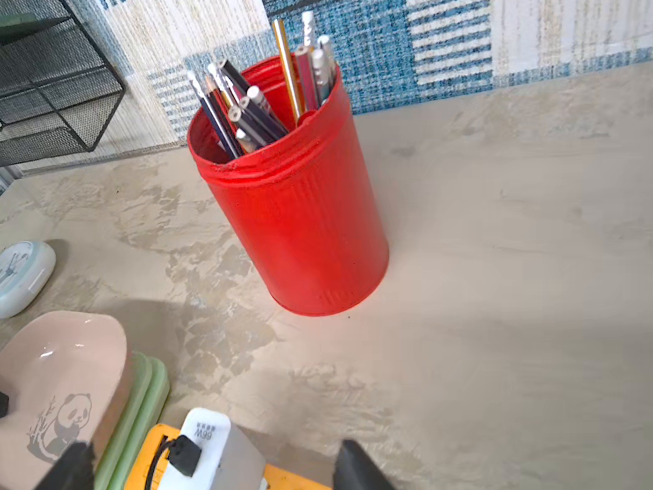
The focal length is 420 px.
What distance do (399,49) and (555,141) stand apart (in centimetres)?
17.6

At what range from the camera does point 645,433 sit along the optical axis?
261 millimetres

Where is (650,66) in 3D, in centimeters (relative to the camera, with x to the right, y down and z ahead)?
(25.7, -14.0, 42.9)

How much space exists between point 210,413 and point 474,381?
16.3cm

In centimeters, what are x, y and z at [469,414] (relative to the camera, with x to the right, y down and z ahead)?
(7.8, 9.2, 28.1)

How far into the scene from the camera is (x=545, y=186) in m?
0.375

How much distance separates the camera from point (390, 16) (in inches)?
18.15

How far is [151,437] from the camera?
10.95 inches

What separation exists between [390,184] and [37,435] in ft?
1.196

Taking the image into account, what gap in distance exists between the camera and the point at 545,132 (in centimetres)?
41.1

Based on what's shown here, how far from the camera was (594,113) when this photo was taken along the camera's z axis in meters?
0.411

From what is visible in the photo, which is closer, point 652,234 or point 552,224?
point 652,234

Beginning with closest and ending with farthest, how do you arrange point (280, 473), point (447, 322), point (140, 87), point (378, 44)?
point (280, 473) < point (447, 322) < point (378, 44) < point (140, 87)

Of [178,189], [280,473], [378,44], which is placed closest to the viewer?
[280,473]

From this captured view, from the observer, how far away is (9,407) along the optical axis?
298mm

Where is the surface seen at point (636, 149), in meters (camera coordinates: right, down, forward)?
(0.216, -0.066, 0.376)

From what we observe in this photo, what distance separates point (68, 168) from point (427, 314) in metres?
0.650

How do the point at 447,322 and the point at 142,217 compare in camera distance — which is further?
the point at 142,217

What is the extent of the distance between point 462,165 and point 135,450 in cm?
34.4

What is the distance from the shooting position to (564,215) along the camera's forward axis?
35.4 centimetres

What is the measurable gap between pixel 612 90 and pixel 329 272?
28.8 centimetres

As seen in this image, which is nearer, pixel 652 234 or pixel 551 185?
pixel 652 234

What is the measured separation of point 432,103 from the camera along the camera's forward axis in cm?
48.1
